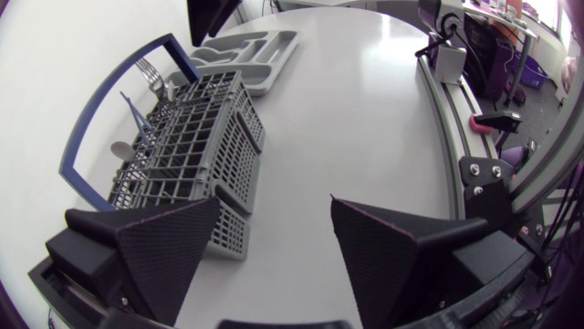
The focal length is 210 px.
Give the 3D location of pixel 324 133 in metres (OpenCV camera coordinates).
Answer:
(0.062, -0.023, 0.310)

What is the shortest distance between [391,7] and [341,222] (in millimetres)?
2226

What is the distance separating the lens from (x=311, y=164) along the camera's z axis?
0.930ft

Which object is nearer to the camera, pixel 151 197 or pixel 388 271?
pixel 388 271

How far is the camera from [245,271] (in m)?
0.21

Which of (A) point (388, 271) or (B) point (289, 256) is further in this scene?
(B) point (289, 256)

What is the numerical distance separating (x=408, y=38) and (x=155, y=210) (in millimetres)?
637

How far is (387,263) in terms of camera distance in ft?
0.16

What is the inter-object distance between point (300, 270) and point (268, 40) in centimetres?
52.0

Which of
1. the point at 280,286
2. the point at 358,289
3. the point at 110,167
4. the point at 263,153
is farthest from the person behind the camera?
the point at 110,167

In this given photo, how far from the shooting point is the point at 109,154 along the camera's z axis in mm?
479

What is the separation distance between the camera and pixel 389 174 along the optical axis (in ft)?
0.80

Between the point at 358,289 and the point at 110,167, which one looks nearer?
the point at 358,289

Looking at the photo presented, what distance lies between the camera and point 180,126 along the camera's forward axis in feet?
0.72

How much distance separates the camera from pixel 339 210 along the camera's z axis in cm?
9.6

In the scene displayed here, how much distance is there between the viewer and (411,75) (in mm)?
344

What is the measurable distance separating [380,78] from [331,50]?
16.5cm

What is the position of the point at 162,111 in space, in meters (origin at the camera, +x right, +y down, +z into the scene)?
(-0.163, -0.051, 0.243)

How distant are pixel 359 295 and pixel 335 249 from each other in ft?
0.51

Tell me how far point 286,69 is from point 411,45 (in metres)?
0.34

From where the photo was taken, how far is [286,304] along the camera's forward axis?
179 mm

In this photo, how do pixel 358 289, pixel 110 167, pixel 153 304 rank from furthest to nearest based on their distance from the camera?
pixel 110 167, pixel 358 289, pixel 153 304

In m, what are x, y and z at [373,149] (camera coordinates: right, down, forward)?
(0.127, 0.000, 0.271)
